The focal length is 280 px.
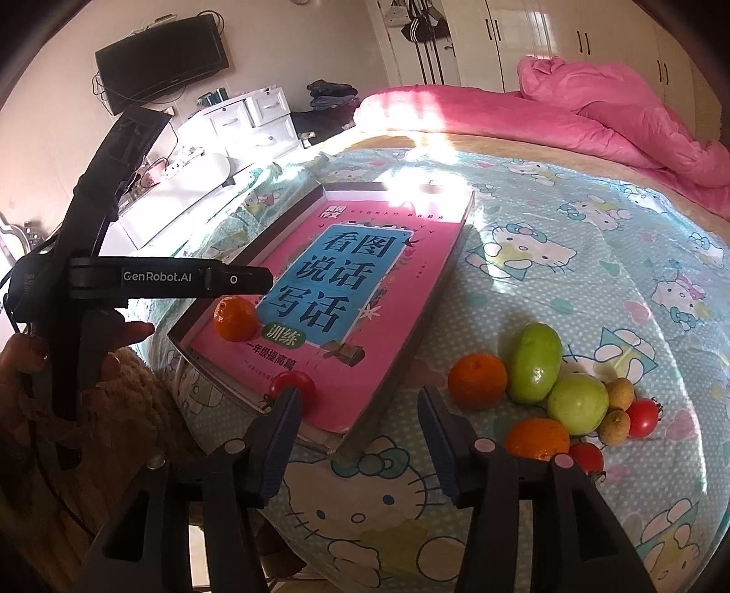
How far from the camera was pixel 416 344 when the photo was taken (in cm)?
19.1

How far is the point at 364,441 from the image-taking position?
0.16 meters

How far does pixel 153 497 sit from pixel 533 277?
0.28 metres

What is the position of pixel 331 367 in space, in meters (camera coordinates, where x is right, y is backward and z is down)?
(-0.022, -0.202, 0.035)

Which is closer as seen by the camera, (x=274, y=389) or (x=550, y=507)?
(x=550, y=507)

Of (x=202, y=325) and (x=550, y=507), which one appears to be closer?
(x=550, y=507)

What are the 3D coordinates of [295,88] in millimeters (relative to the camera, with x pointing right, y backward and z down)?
(-505, -1546, -1752)

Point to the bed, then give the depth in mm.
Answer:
(592, 273), 203 mm

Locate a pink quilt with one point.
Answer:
(571, 113)

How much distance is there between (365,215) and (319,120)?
1537 millimetres

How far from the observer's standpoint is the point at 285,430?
91 mm

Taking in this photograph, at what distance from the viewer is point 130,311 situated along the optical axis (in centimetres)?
37.9

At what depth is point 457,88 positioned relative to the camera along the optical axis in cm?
64.8

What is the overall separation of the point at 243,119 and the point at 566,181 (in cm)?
145.1

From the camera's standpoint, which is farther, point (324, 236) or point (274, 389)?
point (324, 236)

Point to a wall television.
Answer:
(162, 61)

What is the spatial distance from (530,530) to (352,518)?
0.10 meters

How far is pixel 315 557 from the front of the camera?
133 millimetres

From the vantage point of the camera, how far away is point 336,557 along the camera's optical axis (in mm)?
127

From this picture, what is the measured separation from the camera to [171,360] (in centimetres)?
26.1
